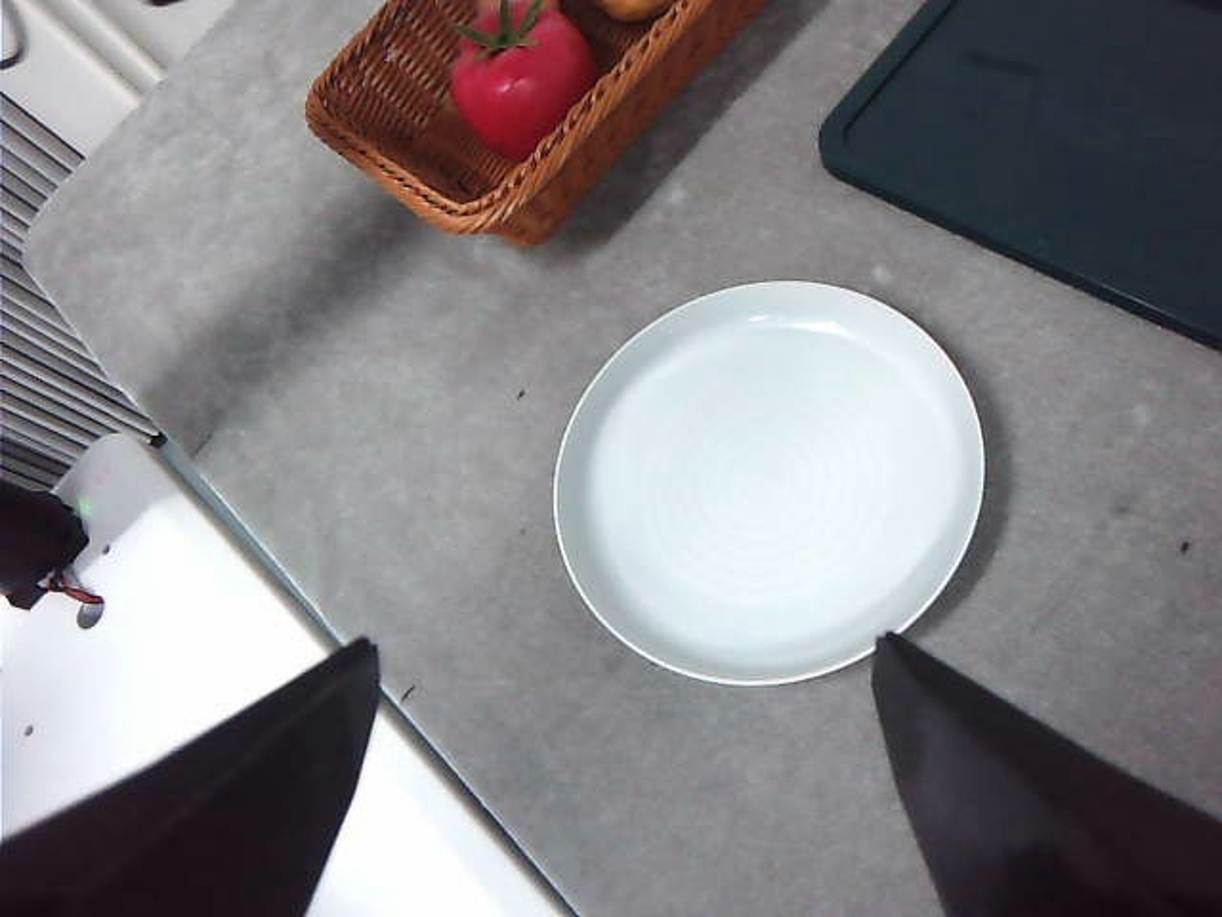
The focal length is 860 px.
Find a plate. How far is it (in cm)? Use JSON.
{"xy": [770, 467], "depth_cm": 38.3}
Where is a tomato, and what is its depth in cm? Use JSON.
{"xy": [524, 65], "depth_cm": 44.6}
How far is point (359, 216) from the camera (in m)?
0.55
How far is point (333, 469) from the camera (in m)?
0.48
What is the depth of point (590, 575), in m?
0.38
